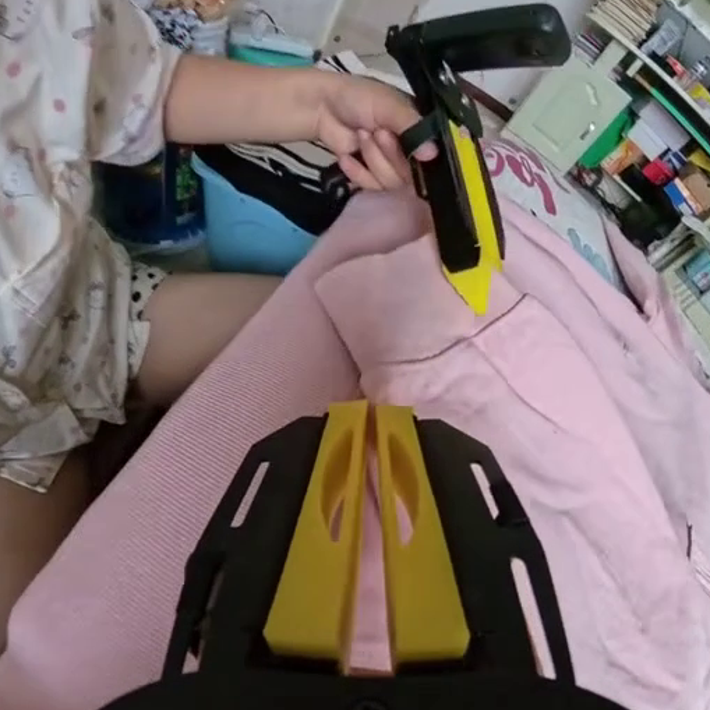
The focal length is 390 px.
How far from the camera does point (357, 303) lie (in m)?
0.408

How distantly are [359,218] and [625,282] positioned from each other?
70.3cm

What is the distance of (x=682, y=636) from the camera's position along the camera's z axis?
33.9cm

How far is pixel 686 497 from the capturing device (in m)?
0.481

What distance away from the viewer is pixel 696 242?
2.519m

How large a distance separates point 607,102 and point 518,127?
838 mm

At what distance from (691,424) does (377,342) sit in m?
0.685

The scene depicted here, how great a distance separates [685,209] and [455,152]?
3.671 m

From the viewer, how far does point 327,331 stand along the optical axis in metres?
0.416

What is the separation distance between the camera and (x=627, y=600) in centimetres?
34.8

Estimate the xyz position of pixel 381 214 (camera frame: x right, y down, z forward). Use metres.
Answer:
(0.036, -0.198, 0.541)

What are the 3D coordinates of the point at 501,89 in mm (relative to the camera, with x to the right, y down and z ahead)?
(1566, -2992, 3740)

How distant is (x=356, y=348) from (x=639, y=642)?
503 millimetres

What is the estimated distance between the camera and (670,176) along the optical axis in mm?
2766

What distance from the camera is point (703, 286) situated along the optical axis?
283.0 centimetres

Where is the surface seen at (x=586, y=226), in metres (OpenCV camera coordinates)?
(0.593, -0.352, 0.907)

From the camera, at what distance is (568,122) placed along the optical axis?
286.1cm
